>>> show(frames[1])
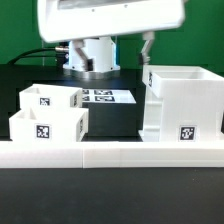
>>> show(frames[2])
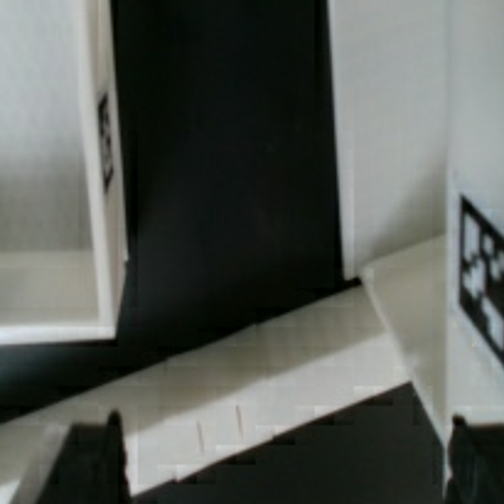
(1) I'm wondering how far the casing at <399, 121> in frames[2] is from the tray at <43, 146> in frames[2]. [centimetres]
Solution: 17.5
